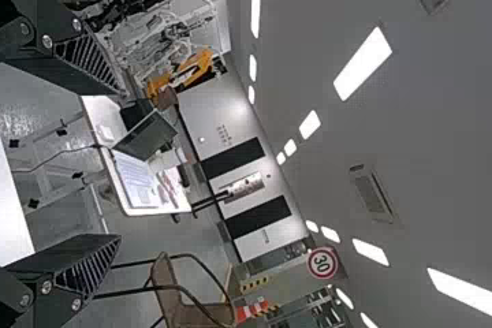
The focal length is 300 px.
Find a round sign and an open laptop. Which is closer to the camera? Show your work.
Round sign: at (321, 263), depth ≈ 452.0 cm
Open laptop: at (148, 134), depth ≈ 126.2 cm
Depths: 126.2 < 452.0
Closer to the camera: open laptop
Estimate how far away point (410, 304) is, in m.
4.355
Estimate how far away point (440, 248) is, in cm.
304.0
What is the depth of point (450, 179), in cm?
249.2
